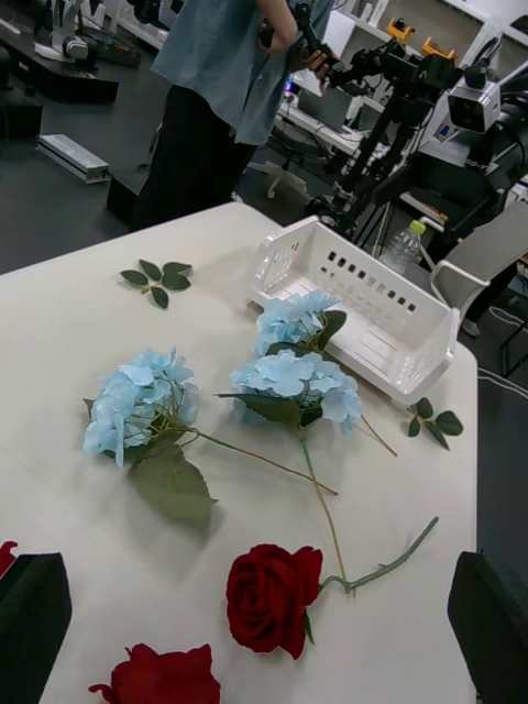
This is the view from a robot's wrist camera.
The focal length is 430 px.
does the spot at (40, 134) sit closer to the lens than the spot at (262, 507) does No
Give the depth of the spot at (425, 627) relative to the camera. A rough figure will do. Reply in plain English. It's about 45 centimetres away.
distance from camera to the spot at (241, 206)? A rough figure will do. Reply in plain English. The depth is 112 centimetres.
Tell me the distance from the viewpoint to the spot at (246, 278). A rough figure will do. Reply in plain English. It's about 75 centimetres away.
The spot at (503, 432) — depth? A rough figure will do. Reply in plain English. The depth is 241 centimetres.
